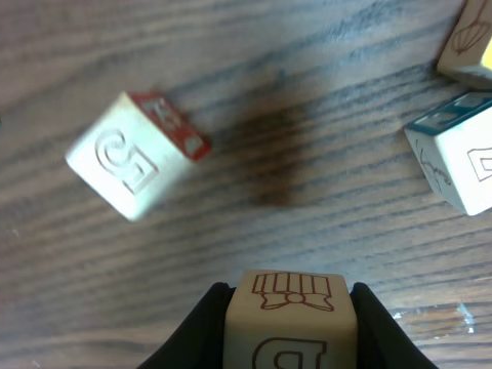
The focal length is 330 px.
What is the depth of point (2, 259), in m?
0.149
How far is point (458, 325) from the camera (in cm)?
15.3
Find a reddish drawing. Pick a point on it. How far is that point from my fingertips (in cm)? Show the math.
Where the fingertips would meet: at (278, 303), depth ≈ 9.5 cm
Reddish drawing: at (284, 288), depth ≈ 8.9 cm
Ahead = object depth - fingertip depth = 8.9 - 9.5 = -0.6 cm
Right of the fingertips ≈ 0.2 cm
Down from the fingertips ≈ -0.6 cm
Total distance = √(ahead² + right² + down²) = √((-0.6)² + 0.2² + (-0.6)²) = 0.9 cm
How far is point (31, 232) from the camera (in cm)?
14.5
